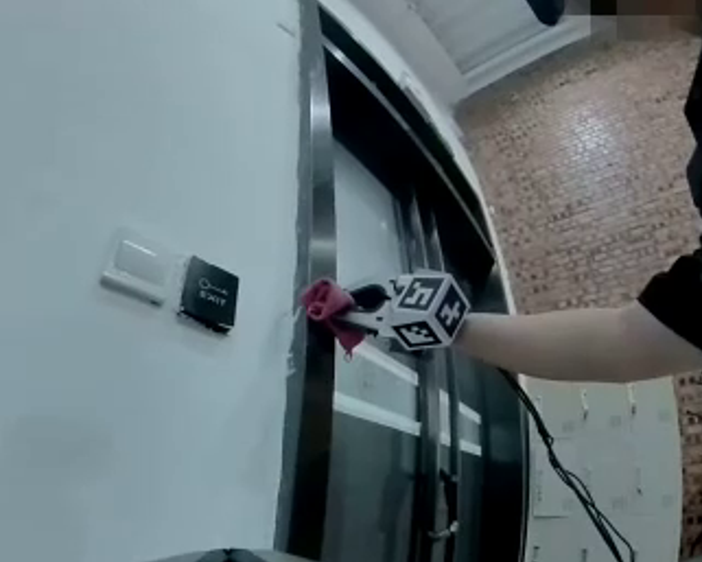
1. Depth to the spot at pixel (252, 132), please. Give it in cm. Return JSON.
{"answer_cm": 67.1}
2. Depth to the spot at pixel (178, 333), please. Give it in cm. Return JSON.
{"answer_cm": 36.8}
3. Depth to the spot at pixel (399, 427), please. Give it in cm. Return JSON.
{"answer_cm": 108.2}
